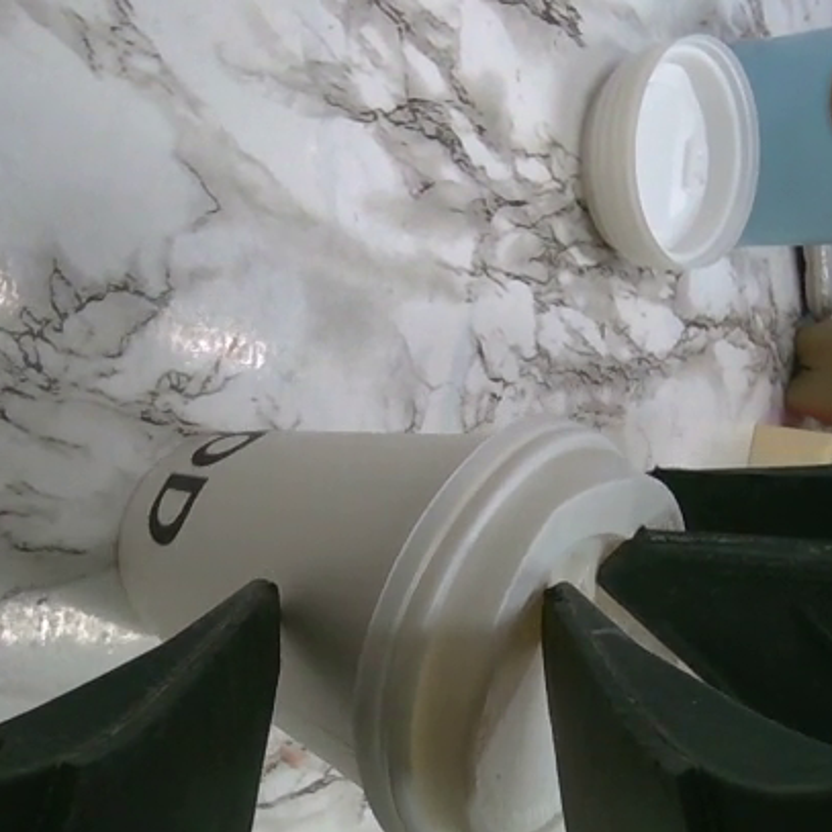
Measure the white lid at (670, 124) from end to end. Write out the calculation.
Actual size ≈ 8.9 cm
Endpoints: (670, 43), (670, 268)
Size in the image = 268 - 43 = 225 px
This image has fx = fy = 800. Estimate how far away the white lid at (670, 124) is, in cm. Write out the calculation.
Depth = focal length · actual size / size in the image = 800 · 8.9 / 225 = 31.6 cm
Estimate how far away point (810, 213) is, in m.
0.394
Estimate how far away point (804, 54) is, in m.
0.375
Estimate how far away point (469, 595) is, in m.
0.132
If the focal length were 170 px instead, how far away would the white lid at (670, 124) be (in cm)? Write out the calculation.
Depth = focal length · actual size / size in the image = 170 · 8.9 / 225 = 6.7 cm
